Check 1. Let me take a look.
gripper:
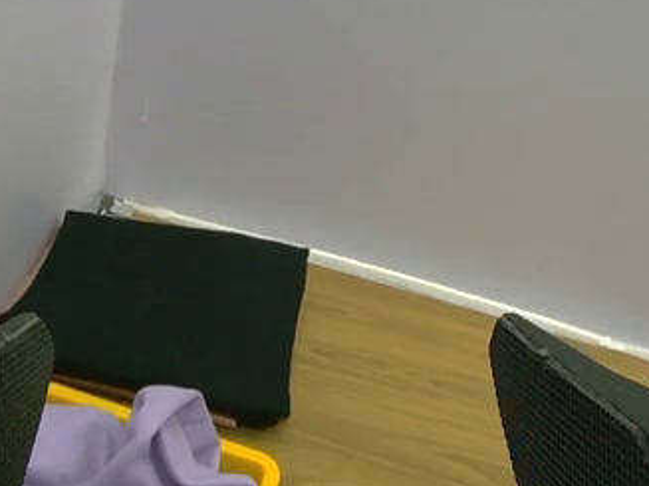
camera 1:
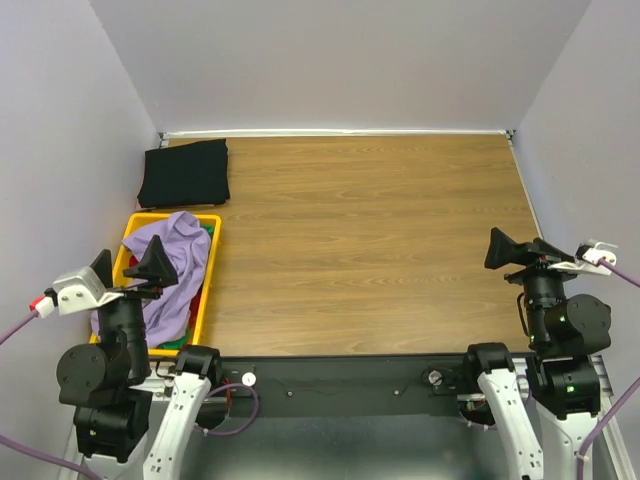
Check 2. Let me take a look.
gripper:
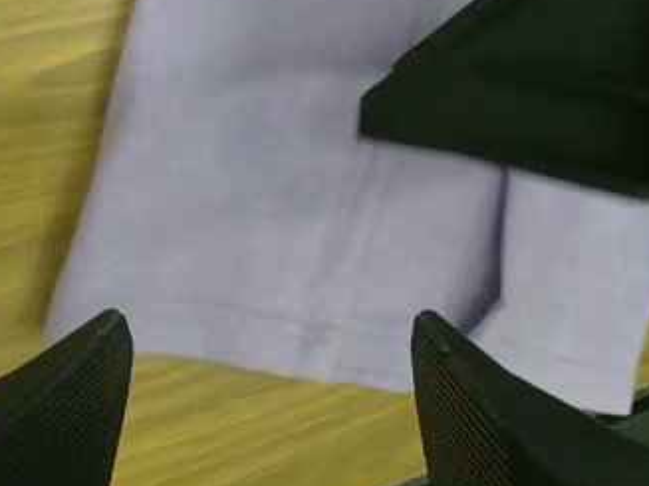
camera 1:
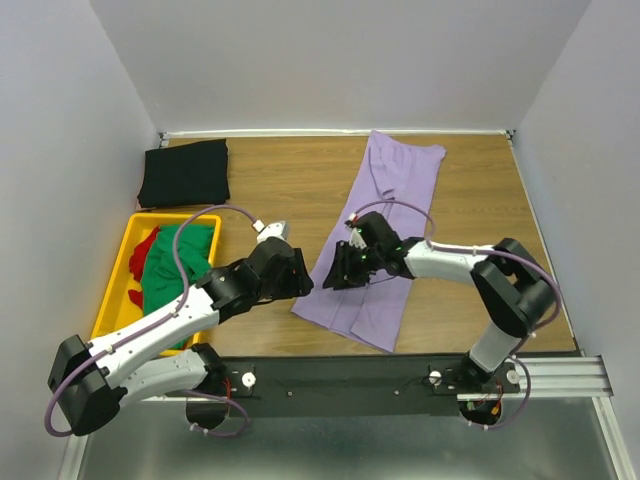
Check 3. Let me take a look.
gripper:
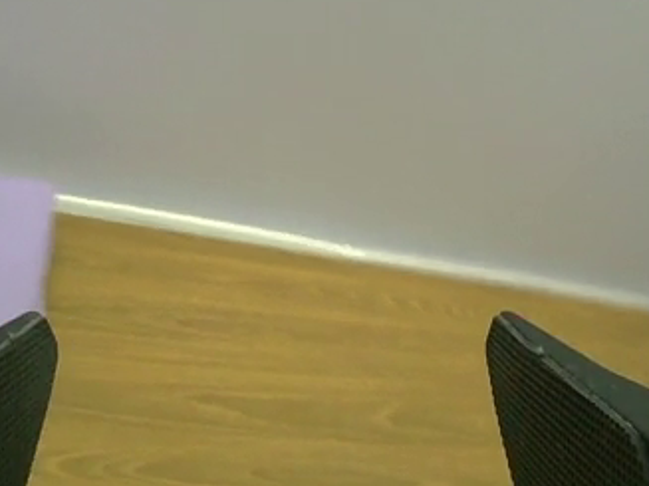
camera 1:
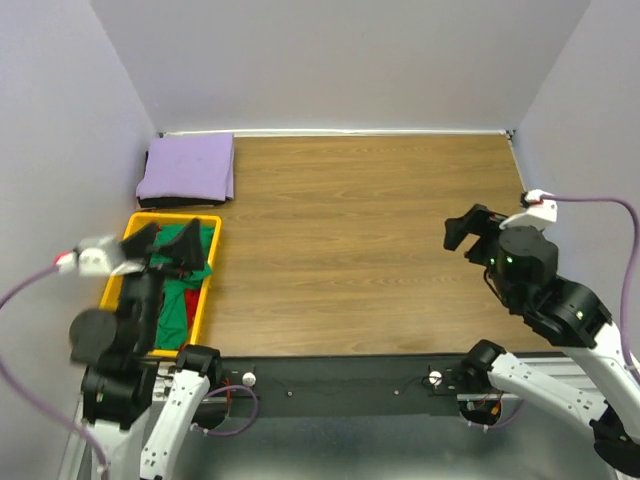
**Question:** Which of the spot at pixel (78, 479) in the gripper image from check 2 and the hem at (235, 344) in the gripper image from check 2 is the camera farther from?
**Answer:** The hem at (235, 344) in the gripper image from check 2

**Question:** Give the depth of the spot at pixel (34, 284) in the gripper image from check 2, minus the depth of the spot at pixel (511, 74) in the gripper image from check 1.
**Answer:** -54.4 centimeters

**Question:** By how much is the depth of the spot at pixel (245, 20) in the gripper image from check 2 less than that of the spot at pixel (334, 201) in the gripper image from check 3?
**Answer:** 65.1 centimeters

